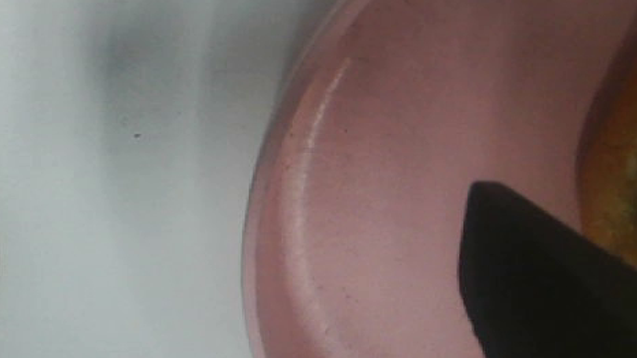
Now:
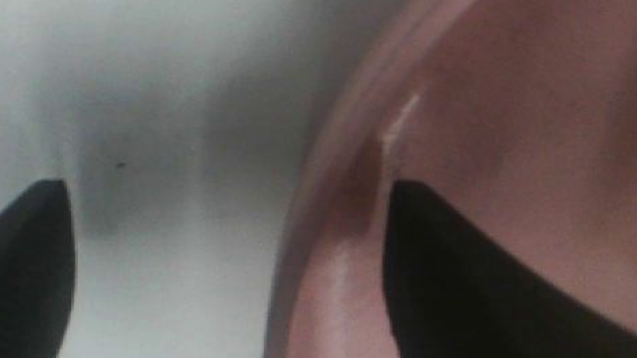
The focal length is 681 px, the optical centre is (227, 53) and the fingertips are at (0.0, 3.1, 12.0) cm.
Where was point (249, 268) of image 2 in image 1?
[228, 201]
